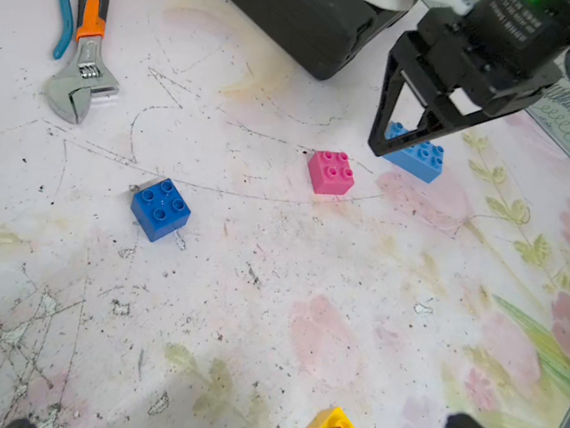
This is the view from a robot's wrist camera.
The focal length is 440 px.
- After mirroring the image horizontally, which of the two has the smaller x coordinate, the pink square brick located at (x=331, y=172) or the dark blue square brick located at (x=160, y=209)?
- the pink square brick
- Where should a robot be, left or right of the dark blue square brick located at (x=160, y=209), to pull it away from the side edge of the picture it's nearest?
- right
